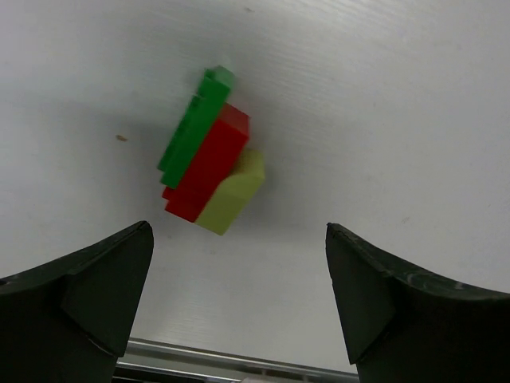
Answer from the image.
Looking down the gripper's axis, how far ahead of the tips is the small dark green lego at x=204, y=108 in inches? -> 1.7 inches
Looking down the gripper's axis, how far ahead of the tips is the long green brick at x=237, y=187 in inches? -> 1.2 inches
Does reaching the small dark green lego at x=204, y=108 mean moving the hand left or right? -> Left
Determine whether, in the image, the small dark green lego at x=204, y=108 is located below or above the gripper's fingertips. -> Above
